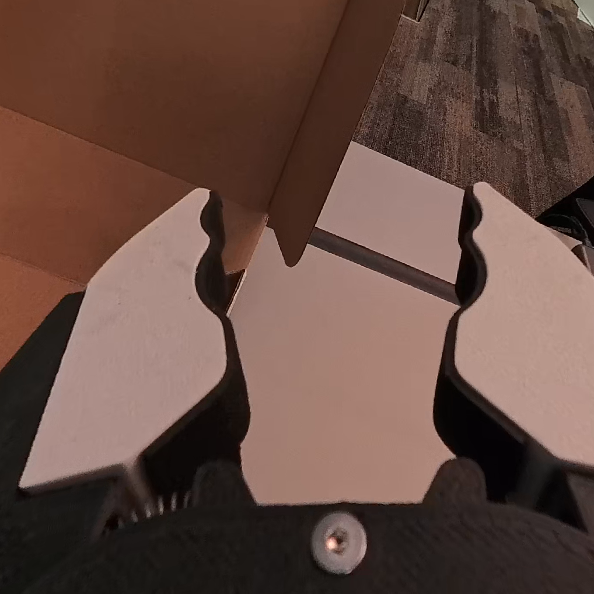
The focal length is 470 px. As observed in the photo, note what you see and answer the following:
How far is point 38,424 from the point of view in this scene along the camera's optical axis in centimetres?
7.5

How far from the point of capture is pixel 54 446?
0.072 metres

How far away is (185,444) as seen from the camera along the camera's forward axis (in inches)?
2.90

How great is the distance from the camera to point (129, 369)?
0.265 feet

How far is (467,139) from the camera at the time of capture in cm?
189.4

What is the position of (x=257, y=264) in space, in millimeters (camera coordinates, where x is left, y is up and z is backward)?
(32, 33, -427)

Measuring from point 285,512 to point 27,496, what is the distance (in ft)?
0.110

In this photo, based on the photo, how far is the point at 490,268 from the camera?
9.1 centimetres

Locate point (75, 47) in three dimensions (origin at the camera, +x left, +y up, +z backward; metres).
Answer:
(0.155, 0.179, -0.325)

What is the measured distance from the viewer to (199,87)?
1.071 feet

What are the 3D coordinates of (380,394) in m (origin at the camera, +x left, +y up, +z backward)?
(-0.071, -0.074, -0.394)

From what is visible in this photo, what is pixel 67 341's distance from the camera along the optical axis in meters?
0.086

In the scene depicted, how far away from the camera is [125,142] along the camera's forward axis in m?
0.356
